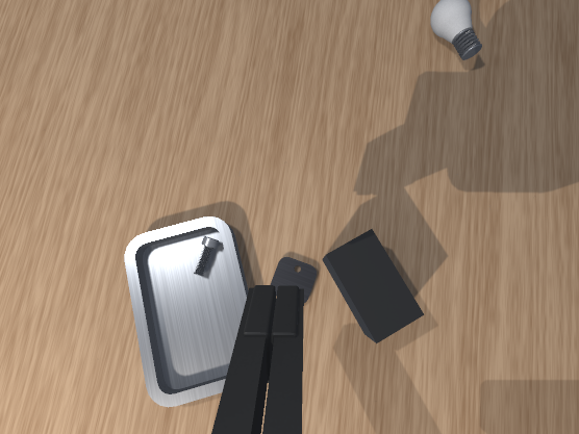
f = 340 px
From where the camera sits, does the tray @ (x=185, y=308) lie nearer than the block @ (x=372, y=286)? No
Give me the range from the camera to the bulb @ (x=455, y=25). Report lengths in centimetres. 21.2 centimetres or so.
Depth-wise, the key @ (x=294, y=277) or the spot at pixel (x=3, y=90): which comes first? The key @ (x=294, y=277) is nearer.
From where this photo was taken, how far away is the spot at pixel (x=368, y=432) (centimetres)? It's 18.5 centimetres away.
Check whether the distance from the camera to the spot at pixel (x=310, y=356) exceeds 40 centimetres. No
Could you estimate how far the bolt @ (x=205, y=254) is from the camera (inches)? Approximately 7.8 inches.
